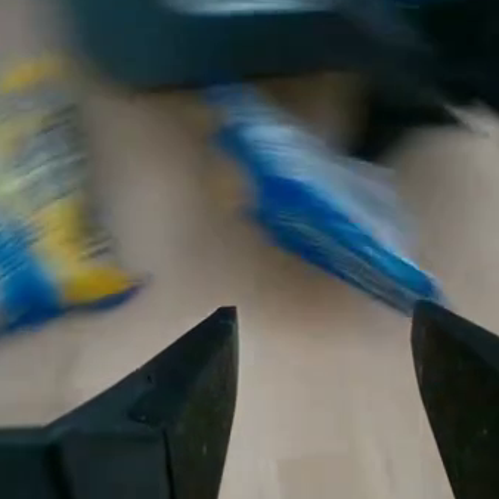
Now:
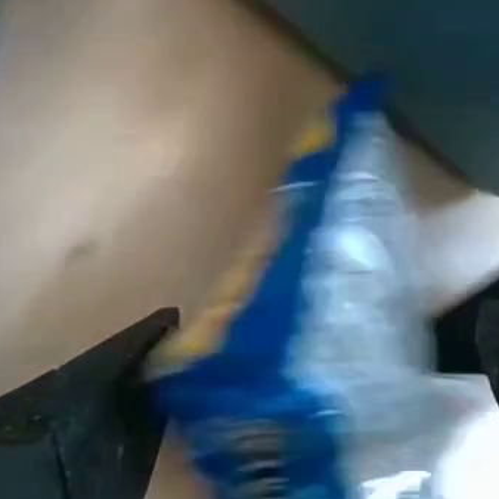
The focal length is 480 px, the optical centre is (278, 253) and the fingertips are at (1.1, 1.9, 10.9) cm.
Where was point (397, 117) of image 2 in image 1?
[244, 77]
